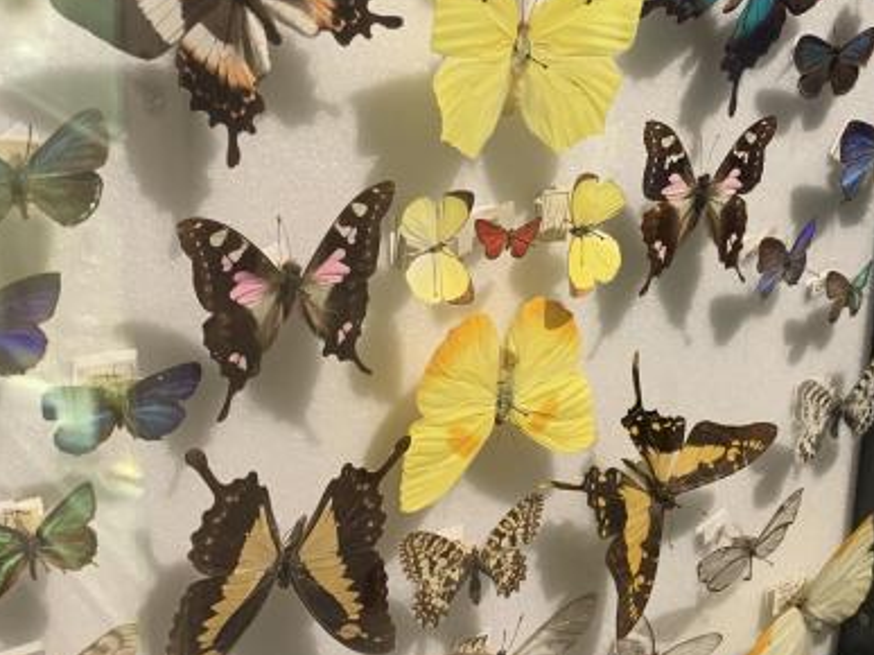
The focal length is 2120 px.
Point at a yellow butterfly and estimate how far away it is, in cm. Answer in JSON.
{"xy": [531, 50], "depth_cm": 69.4}
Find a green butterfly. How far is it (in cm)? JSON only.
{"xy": [30, 547], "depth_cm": 63.8}
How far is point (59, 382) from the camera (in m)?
0.636
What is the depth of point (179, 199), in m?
0.657
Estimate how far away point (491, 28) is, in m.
0.678
